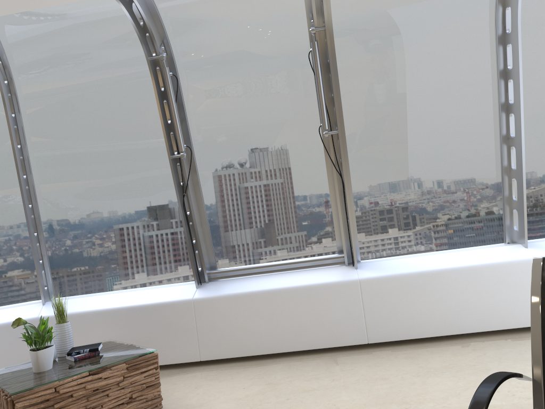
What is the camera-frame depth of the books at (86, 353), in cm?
351.9
